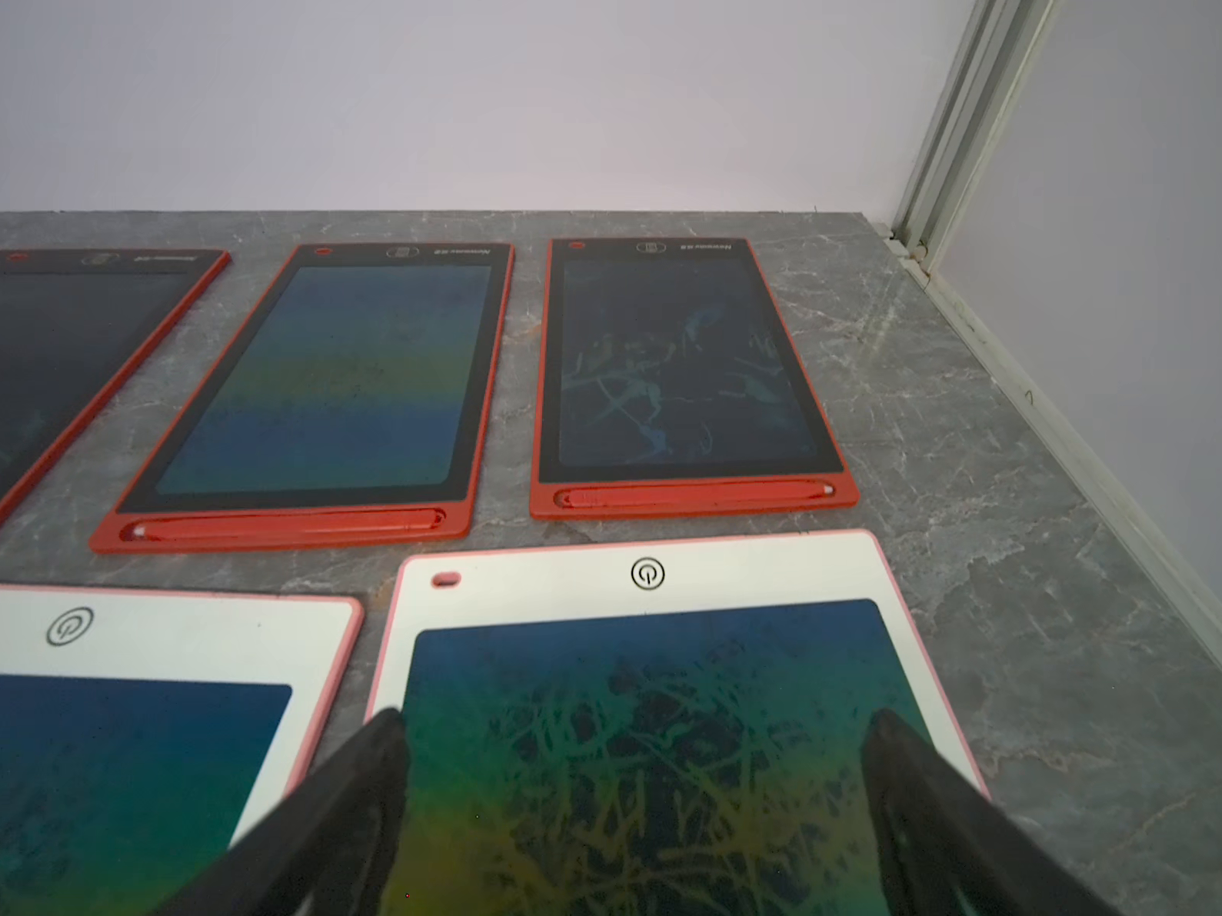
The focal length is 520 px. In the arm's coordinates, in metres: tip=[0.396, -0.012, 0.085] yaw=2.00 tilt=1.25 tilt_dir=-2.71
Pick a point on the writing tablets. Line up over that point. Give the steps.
Writing tablets: pixel (647, 719)
Going straight down, the gripper lands at: (629, 833)
Error right in the picture ≈ 0.005 m
Error up in the picture ≈ 0.028 m
Picture right, in the arm's axes = (cos(yaw), sin(yaw)) = (cos(2.00), sin(2.00)) = (-0.416, 0.909)
Picture up, in the arm's axes = (-sin(yaw), cos(yaw)) = (-0.909, -0.416)
Move = error right × picture right + error up × picture up = 0.005 × (-0.416, 0.909) + 0.028 × (-0.909, -0.416) = (-0.028, -0.007) m
New position = tip + move = (0.396, -0.012) + (-0.028, -0.007) = (0.368, -0.019) m
Distance to move = √((-0.028)² + (-0.007)²) = 0.029 m
Already lined up (within 0.02 m)? 0.029 ≥ 0.02, so no
